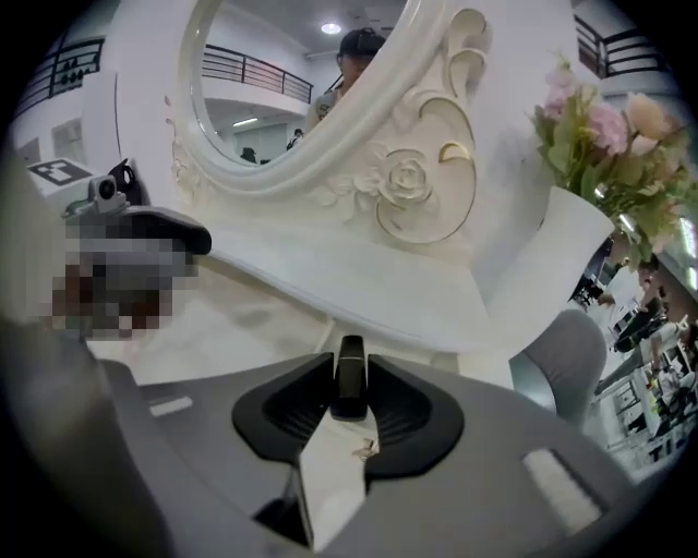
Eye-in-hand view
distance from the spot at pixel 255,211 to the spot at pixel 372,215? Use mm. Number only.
214
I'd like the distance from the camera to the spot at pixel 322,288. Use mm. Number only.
160
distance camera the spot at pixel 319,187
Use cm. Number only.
21
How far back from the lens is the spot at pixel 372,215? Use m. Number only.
0.21
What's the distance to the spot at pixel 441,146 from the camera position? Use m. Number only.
0.14
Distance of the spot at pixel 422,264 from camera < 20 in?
Yep.
